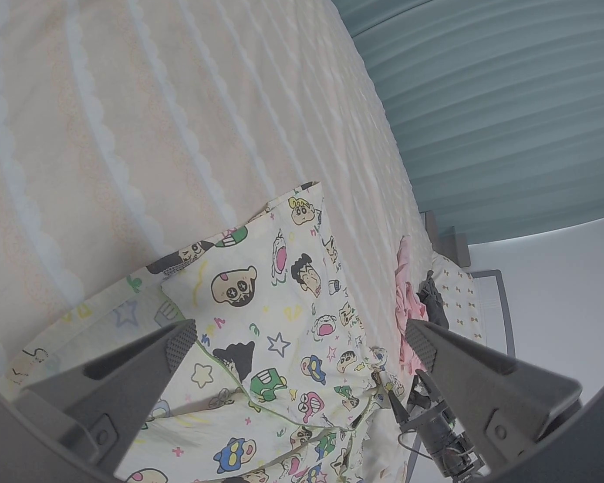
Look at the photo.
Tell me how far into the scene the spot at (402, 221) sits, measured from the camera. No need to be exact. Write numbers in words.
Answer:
Thirty-two inches
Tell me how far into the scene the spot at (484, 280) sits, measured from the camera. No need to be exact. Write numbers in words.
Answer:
Fifty inches
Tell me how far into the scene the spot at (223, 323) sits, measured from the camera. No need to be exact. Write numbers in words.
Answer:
Eight inches
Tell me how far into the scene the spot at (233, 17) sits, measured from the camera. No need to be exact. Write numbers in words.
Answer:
Nine inches
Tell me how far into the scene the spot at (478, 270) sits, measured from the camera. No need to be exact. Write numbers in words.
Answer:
Fifty-four inches
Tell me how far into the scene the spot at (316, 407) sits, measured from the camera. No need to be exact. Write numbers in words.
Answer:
Twelve inches
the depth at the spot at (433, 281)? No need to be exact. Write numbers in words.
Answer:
Forty-one inches
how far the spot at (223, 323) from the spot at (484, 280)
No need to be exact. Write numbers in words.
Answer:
Sixty-six inches
